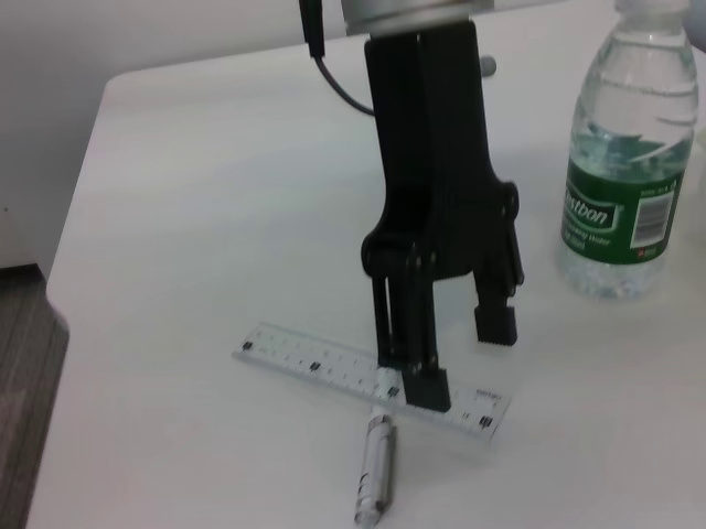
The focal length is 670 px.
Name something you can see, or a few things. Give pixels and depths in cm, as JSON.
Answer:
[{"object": "bottle", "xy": [622, 166], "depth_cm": 33.8}, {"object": "ruler", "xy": [320, 365], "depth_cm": 36.9}]

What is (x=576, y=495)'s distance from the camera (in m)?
0.30

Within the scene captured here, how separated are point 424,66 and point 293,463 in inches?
7.62

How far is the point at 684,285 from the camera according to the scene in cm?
39.7

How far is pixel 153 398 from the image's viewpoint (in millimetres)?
366

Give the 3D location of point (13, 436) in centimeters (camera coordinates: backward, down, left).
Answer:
(-128.5, 32.6, 66.0)

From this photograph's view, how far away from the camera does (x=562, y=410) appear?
0.33 metres

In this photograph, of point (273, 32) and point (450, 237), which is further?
point (273, 32)

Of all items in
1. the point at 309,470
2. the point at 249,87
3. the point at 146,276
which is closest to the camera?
the point at 309,470

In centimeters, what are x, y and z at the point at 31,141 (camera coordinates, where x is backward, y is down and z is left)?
(-79.1, -14.6, 38.5)

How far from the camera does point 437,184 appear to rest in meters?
0.27

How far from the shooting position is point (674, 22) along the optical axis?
0.31 m

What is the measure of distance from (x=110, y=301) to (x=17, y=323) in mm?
1291

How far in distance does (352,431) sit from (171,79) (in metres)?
0.52

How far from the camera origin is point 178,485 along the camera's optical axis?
321mm

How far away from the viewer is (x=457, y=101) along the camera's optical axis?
0.26 meters

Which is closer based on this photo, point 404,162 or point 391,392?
point 404,162

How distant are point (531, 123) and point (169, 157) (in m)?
0.31
